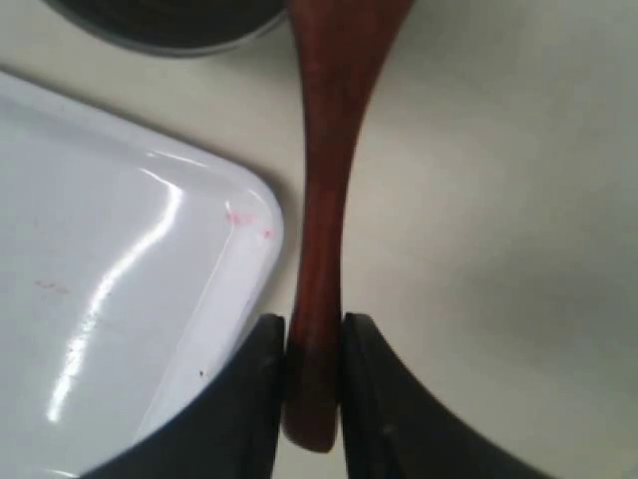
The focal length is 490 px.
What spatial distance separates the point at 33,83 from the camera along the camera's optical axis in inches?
6.43

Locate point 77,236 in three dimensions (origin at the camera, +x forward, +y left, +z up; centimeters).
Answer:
(18.8, 9.1, -0.7)

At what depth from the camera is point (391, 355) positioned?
3.77 inches

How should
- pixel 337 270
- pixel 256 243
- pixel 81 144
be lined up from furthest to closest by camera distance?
pixel 256 243, pixel 81 144, pixel 337 270

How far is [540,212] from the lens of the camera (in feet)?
0.771

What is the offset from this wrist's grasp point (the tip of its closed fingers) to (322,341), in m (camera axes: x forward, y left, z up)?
(-0.016, -0.002, 0.006)

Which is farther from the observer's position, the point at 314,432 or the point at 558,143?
the point at 558,143

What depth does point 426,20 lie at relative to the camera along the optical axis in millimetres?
185

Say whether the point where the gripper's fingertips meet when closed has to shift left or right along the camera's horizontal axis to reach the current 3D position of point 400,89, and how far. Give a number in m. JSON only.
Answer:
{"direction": "right", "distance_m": 0.033}

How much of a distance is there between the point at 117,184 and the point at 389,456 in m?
0.152

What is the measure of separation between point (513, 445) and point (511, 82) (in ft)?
0.734

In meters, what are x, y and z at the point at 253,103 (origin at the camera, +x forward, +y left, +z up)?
(0.183, 0.024, 0.043)

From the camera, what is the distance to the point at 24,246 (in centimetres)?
18.5

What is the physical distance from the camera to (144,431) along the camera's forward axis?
23.1cm

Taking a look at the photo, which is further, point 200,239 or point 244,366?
point 200,239

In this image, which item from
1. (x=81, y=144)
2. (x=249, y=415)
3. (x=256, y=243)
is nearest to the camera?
(x=249, y=415)

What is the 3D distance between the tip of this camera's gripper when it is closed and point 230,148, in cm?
9.6

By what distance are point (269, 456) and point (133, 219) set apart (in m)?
0.131

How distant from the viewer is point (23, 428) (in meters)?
0.217

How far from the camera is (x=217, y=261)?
205 mm

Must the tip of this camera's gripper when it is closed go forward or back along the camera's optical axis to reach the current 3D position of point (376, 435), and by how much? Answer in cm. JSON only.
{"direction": "back", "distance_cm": 5.0}

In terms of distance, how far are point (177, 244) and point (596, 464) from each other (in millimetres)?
318

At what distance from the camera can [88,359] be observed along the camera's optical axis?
8.31 inches

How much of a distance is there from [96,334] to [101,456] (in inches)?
2.72

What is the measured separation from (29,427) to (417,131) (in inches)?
8.33

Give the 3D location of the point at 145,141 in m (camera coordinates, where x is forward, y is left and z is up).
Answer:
(0.172, 0.060, 0.027)
